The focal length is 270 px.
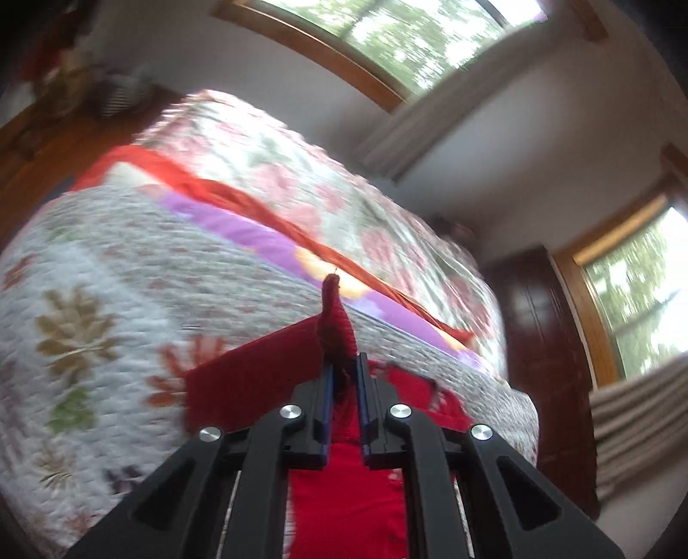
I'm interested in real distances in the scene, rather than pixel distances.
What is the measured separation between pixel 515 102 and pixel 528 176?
640 mm

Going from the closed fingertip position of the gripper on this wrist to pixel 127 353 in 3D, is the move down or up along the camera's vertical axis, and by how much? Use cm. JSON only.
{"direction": "down", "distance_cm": 4.8}

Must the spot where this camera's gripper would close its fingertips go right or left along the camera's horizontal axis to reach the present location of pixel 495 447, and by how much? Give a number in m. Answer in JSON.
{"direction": "right", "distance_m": 0.043}

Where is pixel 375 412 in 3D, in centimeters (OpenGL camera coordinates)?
(1.0, -3.9, -8.0)

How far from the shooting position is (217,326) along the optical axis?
36.4 cm

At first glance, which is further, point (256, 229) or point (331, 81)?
point (331, 81)

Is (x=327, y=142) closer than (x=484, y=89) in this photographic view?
No

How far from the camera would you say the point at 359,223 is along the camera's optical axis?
3.686 feet

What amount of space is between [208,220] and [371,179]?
148.7 centimetres

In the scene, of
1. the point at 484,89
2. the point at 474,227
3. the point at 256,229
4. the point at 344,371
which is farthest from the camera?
the point at 474,227

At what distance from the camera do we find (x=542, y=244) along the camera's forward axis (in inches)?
58.79

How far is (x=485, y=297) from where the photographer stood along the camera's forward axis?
1.356m

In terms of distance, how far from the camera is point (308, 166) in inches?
42.18

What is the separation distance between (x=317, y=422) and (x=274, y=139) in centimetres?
119.3

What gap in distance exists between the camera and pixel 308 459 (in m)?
0.063

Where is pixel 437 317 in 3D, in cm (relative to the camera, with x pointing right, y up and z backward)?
(42.8, -11.4, -115.1)

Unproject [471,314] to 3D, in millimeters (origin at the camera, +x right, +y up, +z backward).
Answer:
(663, -112, -1262)

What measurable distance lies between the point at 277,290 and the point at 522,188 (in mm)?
2101

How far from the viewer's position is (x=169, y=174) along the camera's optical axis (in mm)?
546

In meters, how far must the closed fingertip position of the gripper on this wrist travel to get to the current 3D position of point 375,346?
0.393

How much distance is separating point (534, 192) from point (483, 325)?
4.409ft

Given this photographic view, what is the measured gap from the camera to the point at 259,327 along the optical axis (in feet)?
1.328

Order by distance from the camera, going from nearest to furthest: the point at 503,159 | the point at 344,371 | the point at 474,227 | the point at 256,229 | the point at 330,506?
the point at 344,371, the point at 330,506, the point at 256,229, the point at 503,159, the point at 474,227

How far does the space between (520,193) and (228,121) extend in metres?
2.079

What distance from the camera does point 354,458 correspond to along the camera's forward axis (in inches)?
15.62

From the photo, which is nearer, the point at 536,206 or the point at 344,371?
the point at 344,371

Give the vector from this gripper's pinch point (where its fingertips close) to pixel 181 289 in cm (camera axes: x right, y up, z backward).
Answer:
(-24.7, 4.0, -21.8)
